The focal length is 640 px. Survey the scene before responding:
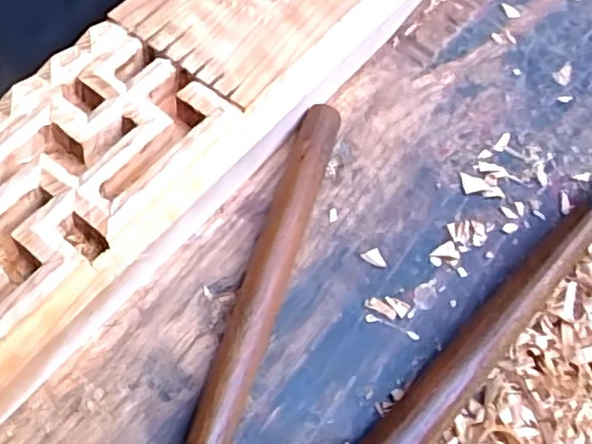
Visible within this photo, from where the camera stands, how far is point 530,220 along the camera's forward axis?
0.277 m

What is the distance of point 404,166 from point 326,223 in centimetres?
4.7

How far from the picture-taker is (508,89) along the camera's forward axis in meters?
0.311

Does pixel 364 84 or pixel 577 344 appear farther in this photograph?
pixel 364 84

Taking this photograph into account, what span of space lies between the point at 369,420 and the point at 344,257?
0.063 meters

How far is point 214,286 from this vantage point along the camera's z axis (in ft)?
0.784

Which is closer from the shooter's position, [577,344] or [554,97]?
[577,344]

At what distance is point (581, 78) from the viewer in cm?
32.2

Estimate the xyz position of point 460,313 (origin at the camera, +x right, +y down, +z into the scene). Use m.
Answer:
(0.061, 0.035, 0.249)

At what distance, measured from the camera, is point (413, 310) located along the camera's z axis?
248mm

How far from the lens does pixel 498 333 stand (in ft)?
0.749

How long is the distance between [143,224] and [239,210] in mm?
48

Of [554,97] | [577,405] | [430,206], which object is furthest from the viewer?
[554,97]

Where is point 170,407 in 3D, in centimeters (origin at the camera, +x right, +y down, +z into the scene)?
(-4.3, 6.4, 21.2)

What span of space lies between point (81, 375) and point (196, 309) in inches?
1.86

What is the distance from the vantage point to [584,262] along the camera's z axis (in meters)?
0.265

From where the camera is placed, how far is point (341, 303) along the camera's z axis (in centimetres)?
24.3

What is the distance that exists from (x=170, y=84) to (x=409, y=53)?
0.396 feet

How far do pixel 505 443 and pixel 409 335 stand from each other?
0.157 feet

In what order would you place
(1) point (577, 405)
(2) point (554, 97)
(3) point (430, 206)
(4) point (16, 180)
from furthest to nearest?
(2) point (554, 97), (3) point (430, 206), (1) point (577, 405), (4) point (16, 180)

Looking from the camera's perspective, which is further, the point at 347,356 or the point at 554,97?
the point at 554,97

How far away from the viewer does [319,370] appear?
0.229 metres

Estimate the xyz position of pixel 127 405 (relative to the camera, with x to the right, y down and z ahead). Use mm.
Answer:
(-58, 63, 210)
